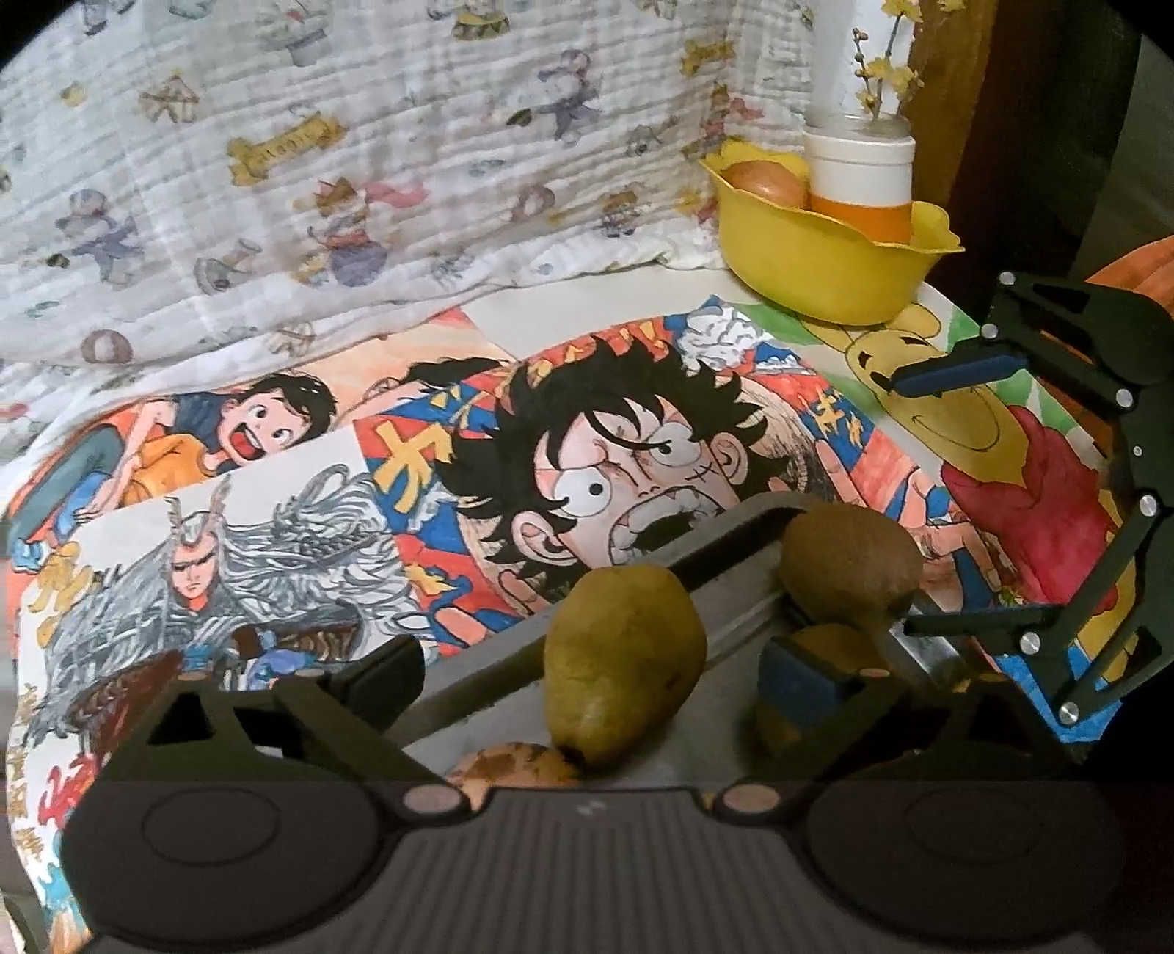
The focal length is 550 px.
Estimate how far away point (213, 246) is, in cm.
23.7
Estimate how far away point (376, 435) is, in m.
0.288
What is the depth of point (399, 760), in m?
0.070
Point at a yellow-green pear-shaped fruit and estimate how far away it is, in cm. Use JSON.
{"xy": [625, 637], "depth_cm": 16.9}
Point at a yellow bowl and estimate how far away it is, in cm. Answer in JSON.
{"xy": [800, 260], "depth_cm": 33.1}
